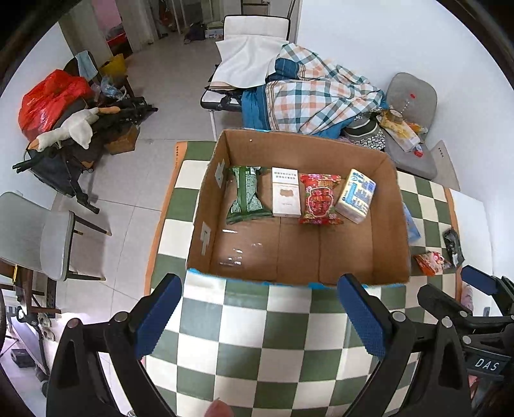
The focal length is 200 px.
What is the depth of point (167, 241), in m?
0.365
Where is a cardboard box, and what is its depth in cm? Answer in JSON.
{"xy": [273, 249], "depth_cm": 35.3}
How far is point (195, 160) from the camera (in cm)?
43.0
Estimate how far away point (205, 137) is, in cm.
135.9
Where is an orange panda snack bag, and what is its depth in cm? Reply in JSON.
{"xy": [320, 212], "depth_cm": 35.2}
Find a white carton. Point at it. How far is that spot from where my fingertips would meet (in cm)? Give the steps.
Where the fingertips would meet: pixel (258, 268), depth: about 13.1 cm
White carton: pixel (284, 180), depth: about 38.7 cm
Ahead = object depth - fingertip depth = 38.7 - 13.1 = 25.6 cm
Right of the fingertips: about 5.2 cm
Down from the fingertips: about -11.1 cm
Distance = sqrt(ahead^2 + right^2 + down^2) = sqrt(25.6^2 + 5.2^2 + (-11.1)^2) = 28.4 cm
